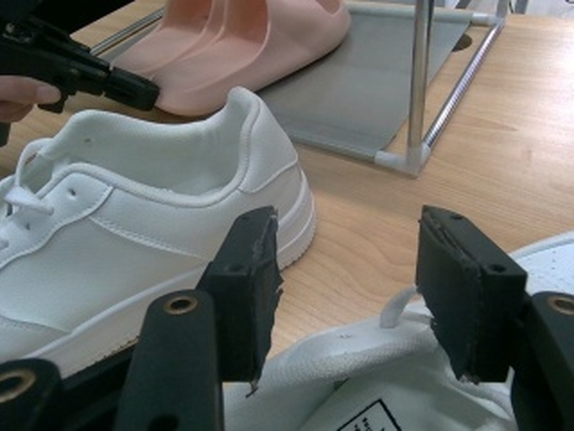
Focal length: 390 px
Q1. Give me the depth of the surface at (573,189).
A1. Roughly 250 mm.

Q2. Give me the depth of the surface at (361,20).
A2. Roughly 464 mm.

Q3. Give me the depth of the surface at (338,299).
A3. Roughly 230 mm.

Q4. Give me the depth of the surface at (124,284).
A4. Roughly 209 mm.

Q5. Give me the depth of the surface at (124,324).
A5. Roughly 223 mm.

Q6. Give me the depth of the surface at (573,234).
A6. Roughly 166 mm.

